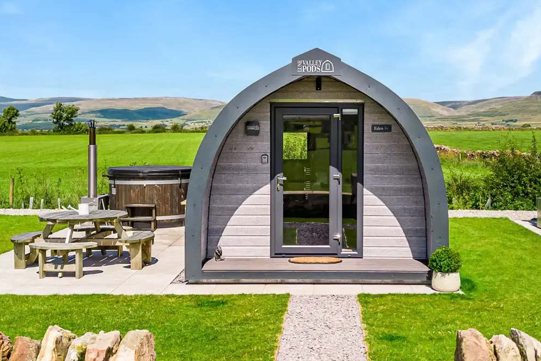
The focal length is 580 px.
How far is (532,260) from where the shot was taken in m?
10.7

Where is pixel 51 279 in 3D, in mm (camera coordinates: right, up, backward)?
(-3573, -1607, -9675)

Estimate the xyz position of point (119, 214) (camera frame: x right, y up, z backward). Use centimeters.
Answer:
(-275, -61, -1069)

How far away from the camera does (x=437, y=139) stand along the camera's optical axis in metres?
48.6

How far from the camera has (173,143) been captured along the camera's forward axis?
145 ft

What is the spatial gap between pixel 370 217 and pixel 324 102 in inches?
81.2

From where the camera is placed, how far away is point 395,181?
9602 mm

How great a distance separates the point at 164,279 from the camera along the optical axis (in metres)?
9.51

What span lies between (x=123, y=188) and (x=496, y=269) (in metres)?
8.22

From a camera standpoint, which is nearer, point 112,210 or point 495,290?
point 495,290

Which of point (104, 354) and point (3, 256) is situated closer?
point (104, 354)

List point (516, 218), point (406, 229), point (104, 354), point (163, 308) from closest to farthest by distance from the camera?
point (104, 354)
point (163, 308)
point (406, 229)
point (516, 218)

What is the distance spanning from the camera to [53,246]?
9584 mm

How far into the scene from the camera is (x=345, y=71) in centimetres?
842

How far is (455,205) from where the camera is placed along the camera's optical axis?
60.5ft

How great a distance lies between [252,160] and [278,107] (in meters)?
0.98

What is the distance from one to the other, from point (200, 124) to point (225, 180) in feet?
218

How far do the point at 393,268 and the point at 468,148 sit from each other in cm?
2800

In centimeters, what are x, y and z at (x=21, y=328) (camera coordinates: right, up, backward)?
(-296, -175, -707)

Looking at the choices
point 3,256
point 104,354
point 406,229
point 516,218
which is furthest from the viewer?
point 516,218

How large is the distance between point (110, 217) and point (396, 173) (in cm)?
507

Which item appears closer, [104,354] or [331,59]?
[104,354]

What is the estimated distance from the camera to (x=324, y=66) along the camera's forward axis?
837cm
